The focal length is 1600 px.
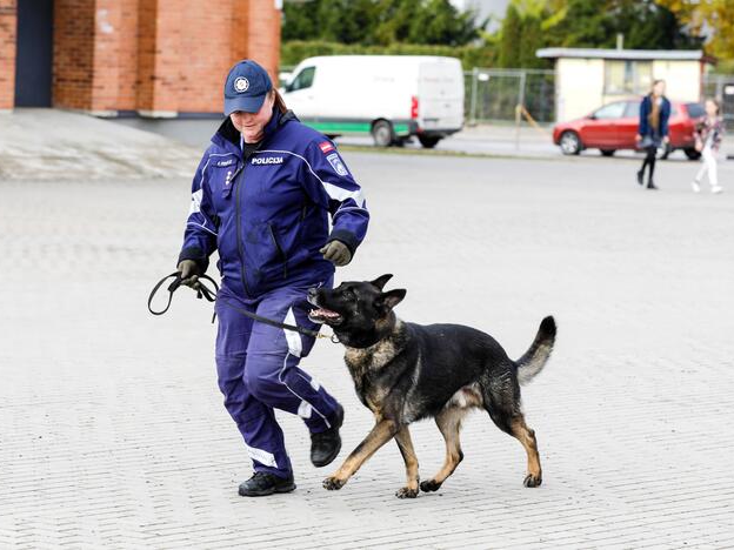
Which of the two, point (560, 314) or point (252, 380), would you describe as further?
point (560, 314)

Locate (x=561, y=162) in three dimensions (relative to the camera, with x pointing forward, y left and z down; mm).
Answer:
(34581, -4210, -2429)

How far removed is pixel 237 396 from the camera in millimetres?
6377

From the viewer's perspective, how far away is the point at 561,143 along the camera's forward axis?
1547 inches

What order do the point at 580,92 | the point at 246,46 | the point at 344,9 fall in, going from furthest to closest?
the point at 344,9
the point at 580,92
the point at 246,46

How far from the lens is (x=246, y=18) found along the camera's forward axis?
98.3 feet

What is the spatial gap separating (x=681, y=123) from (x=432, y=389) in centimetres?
3193

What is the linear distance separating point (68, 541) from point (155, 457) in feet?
4.47

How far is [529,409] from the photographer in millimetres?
8269

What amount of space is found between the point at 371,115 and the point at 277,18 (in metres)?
9.53

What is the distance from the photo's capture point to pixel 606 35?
64.2 metres

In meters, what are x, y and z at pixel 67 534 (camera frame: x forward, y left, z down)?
(5.74, 1.08, 0.93)

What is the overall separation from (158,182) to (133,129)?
4.00 meters

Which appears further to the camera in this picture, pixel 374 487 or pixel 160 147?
pixel 160 147

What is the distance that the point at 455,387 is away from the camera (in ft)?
21.0

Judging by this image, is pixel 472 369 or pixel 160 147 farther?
pixel 160 147

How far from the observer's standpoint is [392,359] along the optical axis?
6153 mm

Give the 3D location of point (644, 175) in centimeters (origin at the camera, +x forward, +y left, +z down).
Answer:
(2705, -469, -168)

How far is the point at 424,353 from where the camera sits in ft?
20.6

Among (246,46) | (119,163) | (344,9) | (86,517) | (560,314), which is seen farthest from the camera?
(344,9)

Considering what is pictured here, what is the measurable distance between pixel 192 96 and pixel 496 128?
934 inches

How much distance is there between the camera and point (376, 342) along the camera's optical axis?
6129 mm

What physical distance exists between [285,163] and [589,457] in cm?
210
